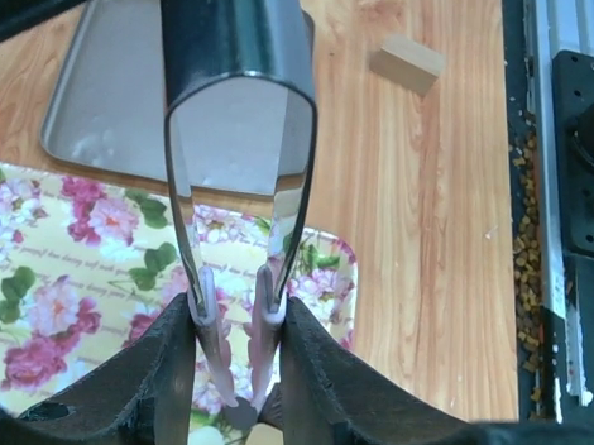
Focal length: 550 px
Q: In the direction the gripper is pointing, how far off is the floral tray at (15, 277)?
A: 113 mm
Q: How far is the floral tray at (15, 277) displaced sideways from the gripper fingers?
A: 139 mm left
